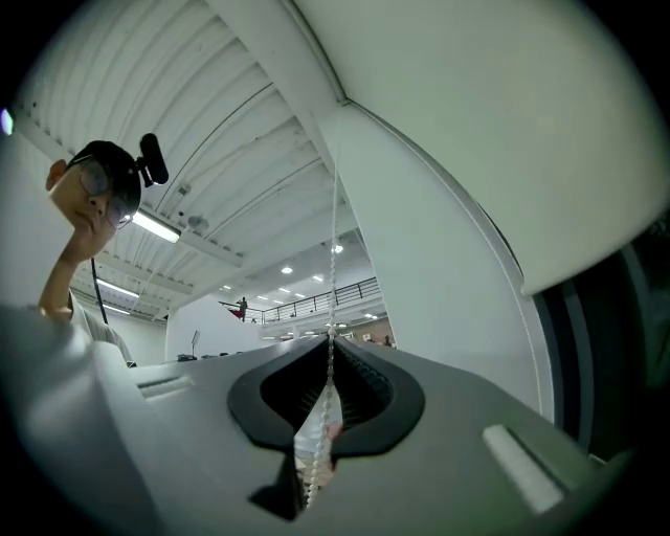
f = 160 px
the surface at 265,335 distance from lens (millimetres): 5469
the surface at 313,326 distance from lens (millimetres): 5628
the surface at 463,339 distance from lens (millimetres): 165
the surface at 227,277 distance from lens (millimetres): 2250
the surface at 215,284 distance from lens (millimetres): 2351
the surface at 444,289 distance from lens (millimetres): 201
